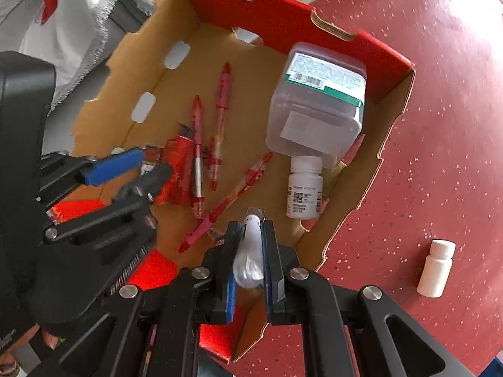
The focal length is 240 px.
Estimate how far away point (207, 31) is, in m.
0.25
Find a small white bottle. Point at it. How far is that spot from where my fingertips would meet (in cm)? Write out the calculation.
Where the fingertips would meet: at (252, 231), depth: about 12.9 cm
Small white bottle: at (305, 186), depth: about 19.6 cm
Forward = object depth - fingertip depth = 19.6 - 12.9 = 6.7 cm
Right of the fingertips: about 4.5 cm
Down from the fingertips: about -2.0 cm
Straight-line distance = sqrt(forward^2 + right^2 + down^2) = sqrt(6.7^2 + 4.5^2 + (-2.0)^2) = 8.3 cm
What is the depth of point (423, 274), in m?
0.18
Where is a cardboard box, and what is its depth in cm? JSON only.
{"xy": [199, 12], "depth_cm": 23.1}
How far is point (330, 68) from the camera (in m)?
0.15
